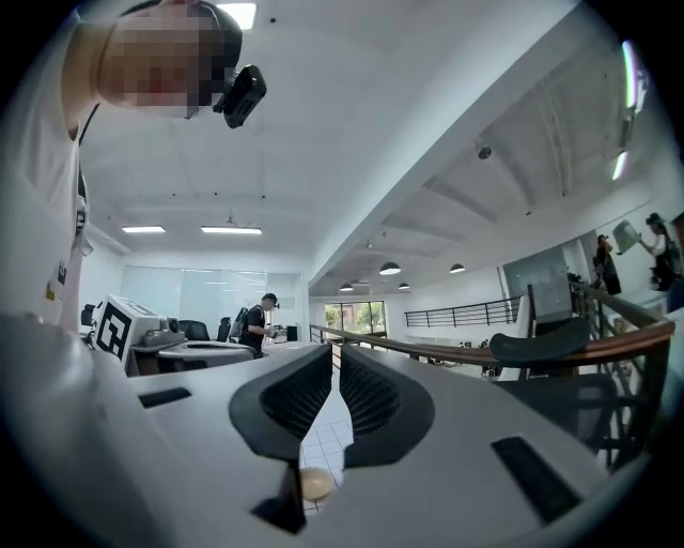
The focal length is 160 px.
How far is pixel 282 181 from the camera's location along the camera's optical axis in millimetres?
2881

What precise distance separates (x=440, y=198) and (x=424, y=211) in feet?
1.86

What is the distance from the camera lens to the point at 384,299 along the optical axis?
7460 mm

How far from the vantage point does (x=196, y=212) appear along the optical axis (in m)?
3.21

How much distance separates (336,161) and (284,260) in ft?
9.00

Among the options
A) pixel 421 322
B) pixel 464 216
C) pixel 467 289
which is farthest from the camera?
pixel 421 322

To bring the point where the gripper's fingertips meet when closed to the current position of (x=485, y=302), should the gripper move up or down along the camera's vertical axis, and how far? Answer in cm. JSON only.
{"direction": "down", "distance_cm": 110.5}

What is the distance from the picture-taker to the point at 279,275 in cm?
439.5

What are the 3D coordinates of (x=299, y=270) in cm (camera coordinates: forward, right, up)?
(429.7, -103.1, -2.2)

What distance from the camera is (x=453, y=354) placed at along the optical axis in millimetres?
711

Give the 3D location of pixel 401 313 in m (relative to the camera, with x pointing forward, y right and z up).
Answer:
(7.485, 3.093, -2.134)

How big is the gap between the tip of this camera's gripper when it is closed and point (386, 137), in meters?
1.76

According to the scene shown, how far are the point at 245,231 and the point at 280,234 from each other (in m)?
1.56

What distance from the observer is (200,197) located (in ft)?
9.36

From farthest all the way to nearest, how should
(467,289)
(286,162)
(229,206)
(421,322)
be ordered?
(421,322)
(467,289)
(229,206)
(286,162)

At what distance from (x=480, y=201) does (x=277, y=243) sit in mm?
5725

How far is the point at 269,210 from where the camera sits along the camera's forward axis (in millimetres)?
3595

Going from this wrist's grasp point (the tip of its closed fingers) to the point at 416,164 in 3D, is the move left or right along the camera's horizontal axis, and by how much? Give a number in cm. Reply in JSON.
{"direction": "right", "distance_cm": 54.3}

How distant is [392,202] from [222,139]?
2.81 m

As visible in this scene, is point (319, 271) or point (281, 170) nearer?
point (281, 170)

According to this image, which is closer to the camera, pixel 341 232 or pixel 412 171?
pixel 412 171

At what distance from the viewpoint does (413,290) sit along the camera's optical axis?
747.3 centimetres

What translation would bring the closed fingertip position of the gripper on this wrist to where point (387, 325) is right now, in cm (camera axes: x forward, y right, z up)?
(709.1, 232.1, -259.6)

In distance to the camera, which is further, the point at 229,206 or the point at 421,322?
the point at 421,322

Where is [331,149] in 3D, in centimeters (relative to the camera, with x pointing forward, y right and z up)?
(233.5, -10.2, 199.4)

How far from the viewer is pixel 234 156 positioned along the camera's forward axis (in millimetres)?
2196

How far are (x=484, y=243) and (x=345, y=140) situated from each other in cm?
561.3
